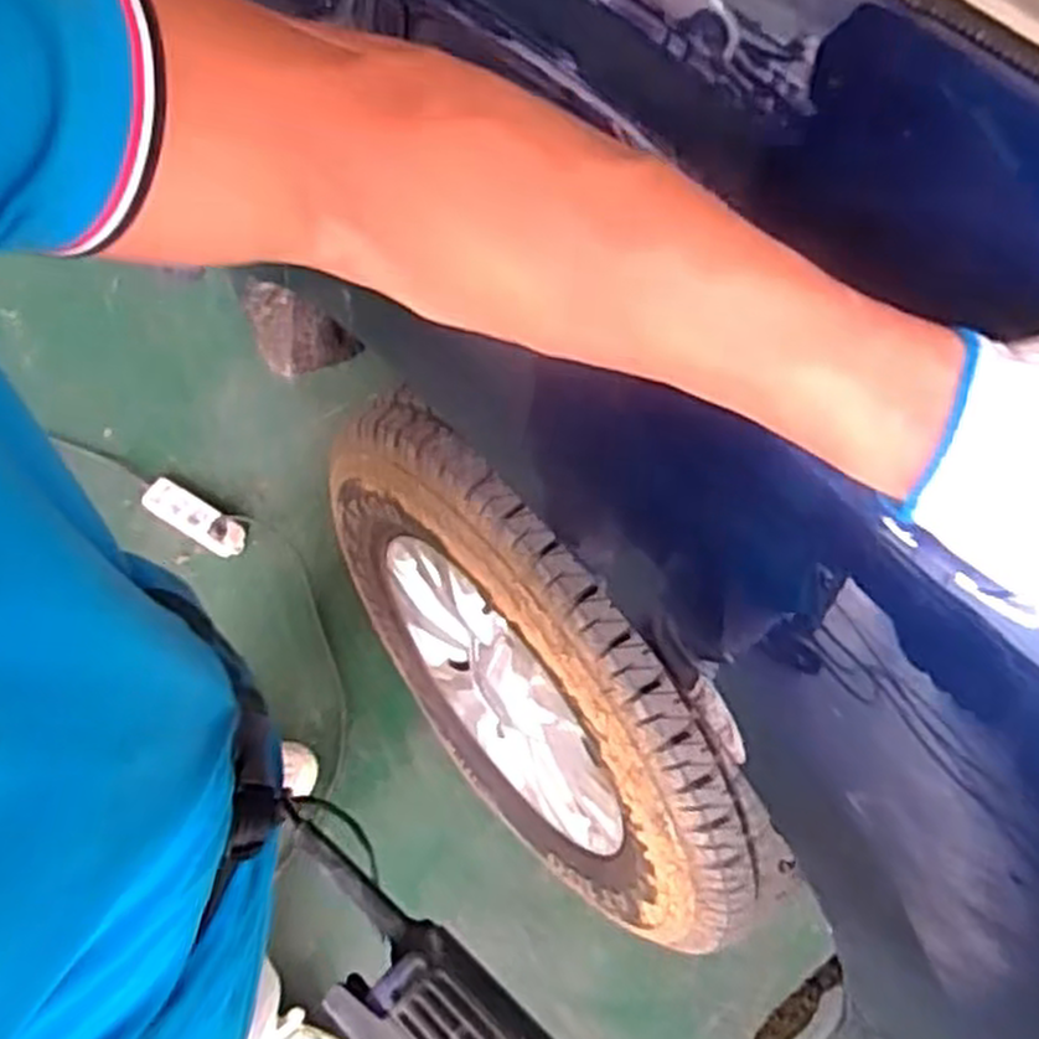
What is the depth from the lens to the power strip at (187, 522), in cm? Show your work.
Edges: (144, 491), (245, 548)
True size across the view ≈ 18.7 cm
Apparent size = √((245 - 144)² + (548 - 491)²) = 116 px
Focal length ≈ 990 px
Depth = focal length × true size / apparent size = 990 × 18.7 / 116 = 159.6 cm
